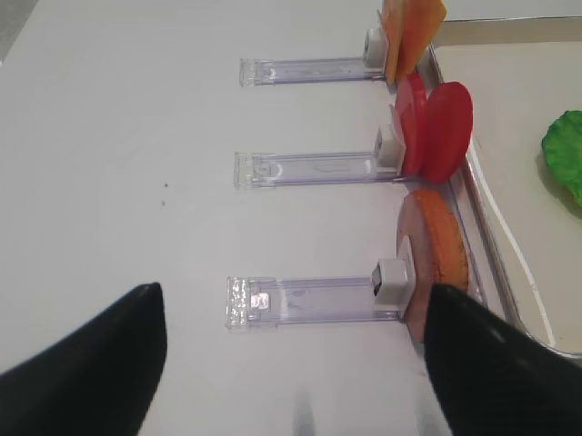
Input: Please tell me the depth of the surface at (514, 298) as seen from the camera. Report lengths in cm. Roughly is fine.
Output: Approx. 30 centimetres.
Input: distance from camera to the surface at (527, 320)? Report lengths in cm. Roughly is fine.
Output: Approx. 31 centimetres.
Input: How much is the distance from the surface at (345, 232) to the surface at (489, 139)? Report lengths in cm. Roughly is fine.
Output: Approx. 17 centimetres.
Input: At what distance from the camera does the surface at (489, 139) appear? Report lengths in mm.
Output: Approx. 415 millimetres.
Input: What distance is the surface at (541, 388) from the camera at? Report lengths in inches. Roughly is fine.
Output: Approx. 3 inches.
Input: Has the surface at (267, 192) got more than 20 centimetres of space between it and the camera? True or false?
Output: True.
